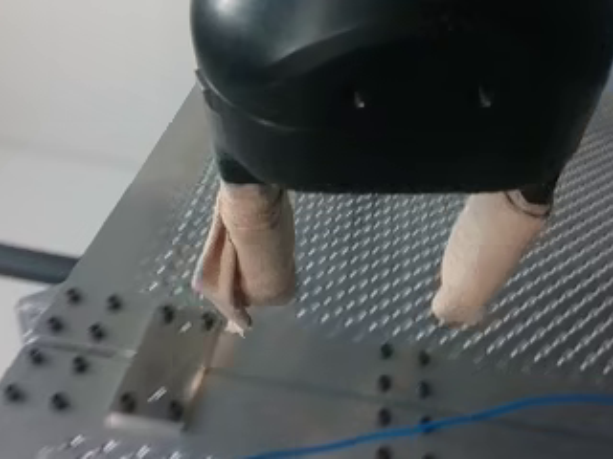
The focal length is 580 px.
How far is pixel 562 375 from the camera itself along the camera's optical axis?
458mm

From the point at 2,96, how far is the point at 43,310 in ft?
4.66

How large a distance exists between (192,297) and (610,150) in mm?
643

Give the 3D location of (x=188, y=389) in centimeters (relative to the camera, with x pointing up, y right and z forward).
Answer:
(-10.8, -7.9, 39.6)

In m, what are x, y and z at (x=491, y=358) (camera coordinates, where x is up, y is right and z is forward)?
(-0.105, 0.150, 0.462)

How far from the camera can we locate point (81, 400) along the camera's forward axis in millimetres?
384

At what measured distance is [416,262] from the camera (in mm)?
546

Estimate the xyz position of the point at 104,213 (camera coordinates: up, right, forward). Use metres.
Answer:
(0.043, -0.541, 1.603)

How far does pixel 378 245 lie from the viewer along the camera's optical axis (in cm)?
55.9

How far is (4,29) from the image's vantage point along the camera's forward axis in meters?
1.53

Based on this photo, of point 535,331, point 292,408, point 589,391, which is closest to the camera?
point 292,408

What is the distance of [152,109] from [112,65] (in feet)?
0.47

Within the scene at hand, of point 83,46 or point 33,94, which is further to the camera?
point 33,94

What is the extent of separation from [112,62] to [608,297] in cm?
136.9

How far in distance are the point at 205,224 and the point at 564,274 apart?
1.155 feet

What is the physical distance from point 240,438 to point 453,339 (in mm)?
196

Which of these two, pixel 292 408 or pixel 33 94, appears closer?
pixel 292 408

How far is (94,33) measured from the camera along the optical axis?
4.940ft

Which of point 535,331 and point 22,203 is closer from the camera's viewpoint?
point 535,331

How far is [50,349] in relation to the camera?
16.26 inches

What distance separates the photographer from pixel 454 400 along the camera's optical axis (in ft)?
1.39

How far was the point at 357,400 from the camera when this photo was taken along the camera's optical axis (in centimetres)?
41.2

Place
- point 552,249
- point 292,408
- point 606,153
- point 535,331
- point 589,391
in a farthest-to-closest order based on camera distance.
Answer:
1. point 606,153
2. point 552,249
3. point 535,331
4. point 589,391
5. point 292,408
